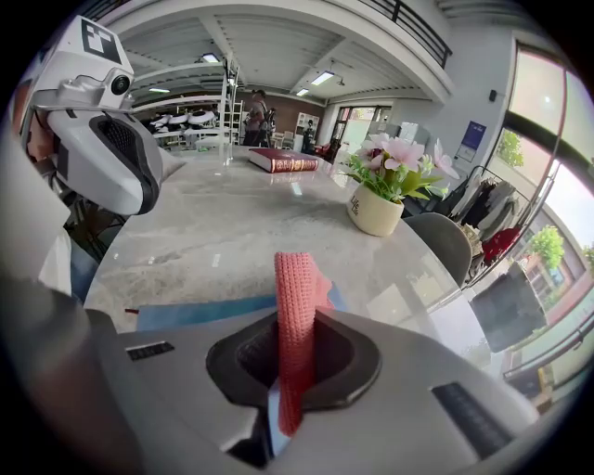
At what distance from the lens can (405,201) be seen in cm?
231.5

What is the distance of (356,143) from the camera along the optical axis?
3.764 meters

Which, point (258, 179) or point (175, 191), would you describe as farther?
point (258, 179)

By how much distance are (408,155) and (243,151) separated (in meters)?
0.686

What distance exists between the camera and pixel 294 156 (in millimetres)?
492

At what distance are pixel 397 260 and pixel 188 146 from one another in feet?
15.118

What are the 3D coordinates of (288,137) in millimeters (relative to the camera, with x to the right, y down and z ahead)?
(-469, -4173, 5192)

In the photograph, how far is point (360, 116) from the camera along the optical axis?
3.513m

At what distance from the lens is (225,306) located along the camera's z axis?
0.384ft

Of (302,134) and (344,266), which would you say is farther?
(302,134)

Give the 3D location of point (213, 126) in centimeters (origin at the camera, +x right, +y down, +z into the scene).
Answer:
(-122.8, -158.1, 151.8)

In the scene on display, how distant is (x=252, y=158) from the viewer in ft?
1.487

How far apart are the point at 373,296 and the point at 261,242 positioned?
0.174 meters

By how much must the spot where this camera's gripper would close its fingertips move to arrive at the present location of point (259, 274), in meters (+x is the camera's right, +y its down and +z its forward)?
(-0.040, -0.008, 0.054)

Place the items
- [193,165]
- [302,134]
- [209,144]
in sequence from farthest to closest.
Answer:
[302,134] → [209,144] → [193,165]

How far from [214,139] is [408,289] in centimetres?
324.9

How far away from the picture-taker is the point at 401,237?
303 mm

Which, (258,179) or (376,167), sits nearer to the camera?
(376,167)

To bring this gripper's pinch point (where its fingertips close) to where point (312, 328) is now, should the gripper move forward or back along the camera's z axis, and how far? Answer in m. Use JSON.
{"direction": "back", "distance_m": 0.032}

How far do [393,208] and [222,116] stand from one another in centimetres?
208.1

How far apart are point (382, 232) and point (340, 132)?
587.0cm

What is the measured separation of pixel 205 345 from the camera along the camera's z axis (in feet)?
0.141

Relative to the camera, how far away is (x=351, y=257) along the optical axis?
0.215 m

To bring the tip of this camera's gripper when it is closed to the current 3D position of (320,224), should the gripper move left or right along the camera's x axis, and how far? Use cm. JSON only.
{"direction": "right", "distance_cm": 4.8}

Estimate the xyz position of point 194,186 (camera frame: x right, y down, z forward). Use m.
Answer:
(-0.251, -0.121, 0.279)

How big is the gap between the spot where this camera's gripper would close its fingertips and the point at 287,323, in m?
0.037

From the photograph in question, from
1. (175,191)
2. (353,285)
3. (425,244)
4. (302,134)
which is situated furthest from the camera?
(302,134)
